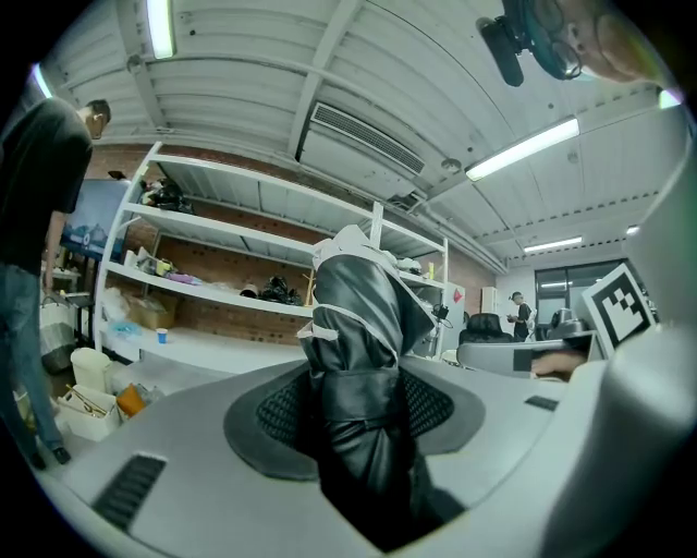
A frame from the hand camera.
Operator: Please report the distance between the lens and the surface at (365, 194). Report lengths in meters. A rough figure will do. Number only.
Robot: 1.9
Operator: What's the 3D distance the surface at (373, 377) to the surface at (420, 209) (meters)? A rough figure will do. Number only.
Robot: 2.5
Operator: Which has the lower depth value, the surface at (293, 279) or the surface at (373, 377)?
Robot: surface at (373, 377)
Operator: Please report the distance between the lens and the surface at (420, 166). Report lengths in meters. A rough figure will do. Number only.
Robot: 1.5
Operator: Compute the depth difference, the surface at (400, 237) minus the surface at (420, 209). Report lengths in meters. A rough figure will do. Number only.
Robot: -0.5
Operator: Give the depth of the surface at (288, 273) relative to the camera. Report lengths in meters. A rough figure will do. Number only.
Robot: 1.6
